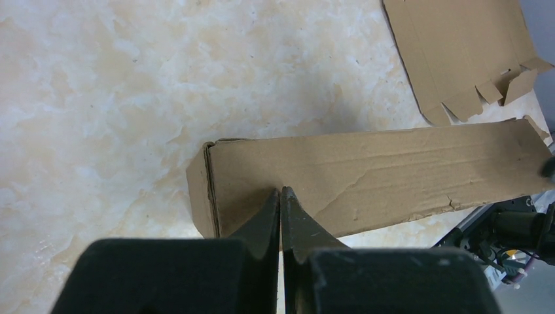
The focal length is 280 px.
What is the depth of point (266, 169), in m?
0.151
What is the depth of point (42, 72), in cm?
26.8
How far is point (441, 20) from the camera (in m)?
0.470
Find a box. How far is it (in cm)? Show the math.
Location: (372, 180)
Edge pixels: (366, 133), (373, 228)
Apparent size = √((373 − 366)² + (228 − 133)²) = 95 px
Real size ≈ 5.9 cm
Depth = focal length × real size / apparent size = 280 × 5.9 / 95 = 17.4 cm
